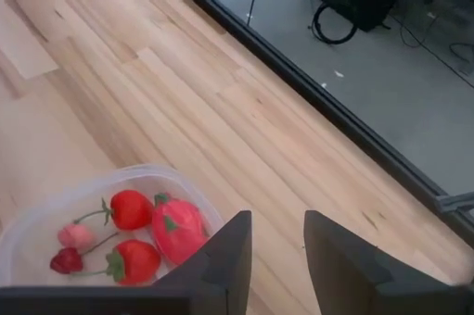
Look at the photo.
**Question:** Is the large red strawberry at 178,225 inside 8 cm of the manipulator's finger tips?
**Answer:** nope

